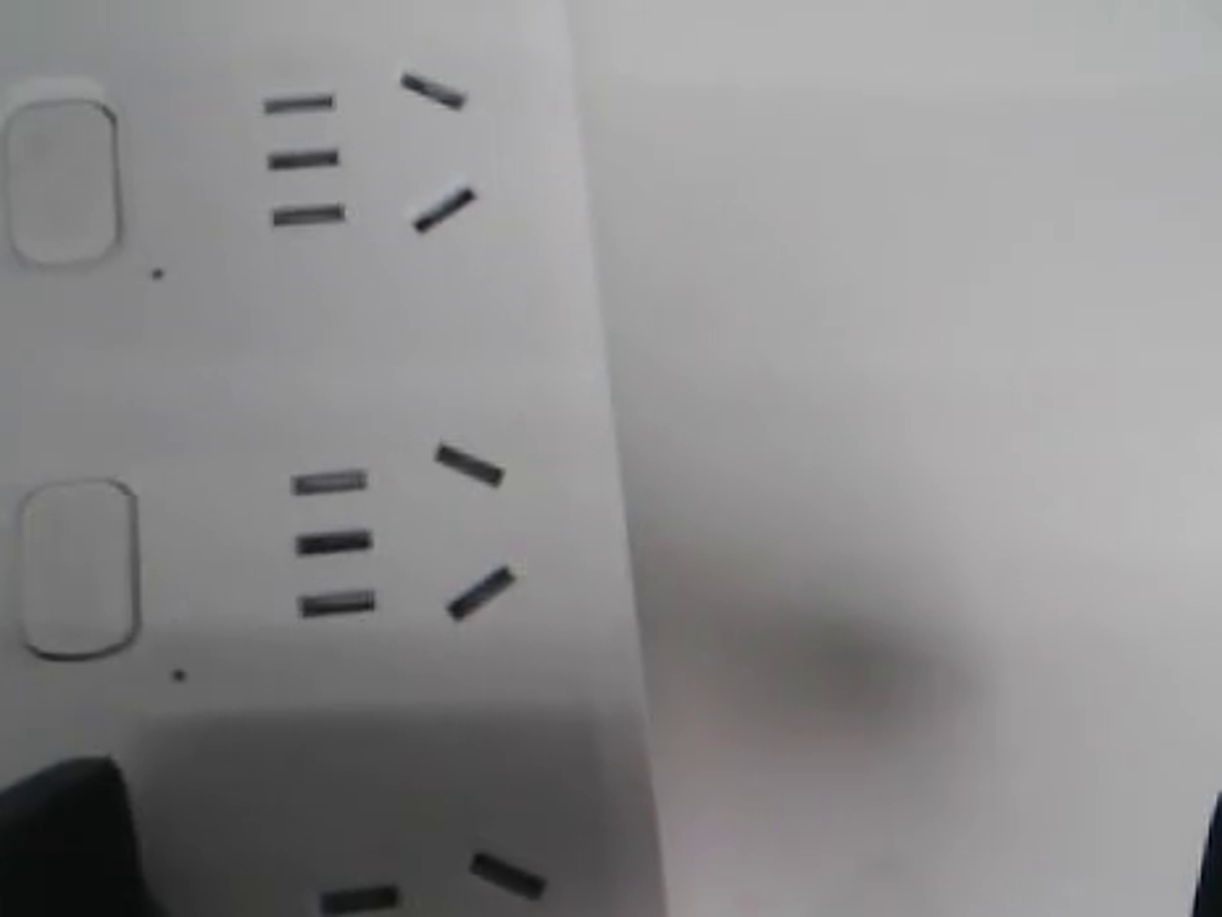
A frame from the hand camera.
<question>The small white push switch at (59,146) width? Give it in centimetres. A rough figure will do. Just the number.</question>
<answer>1</answer>
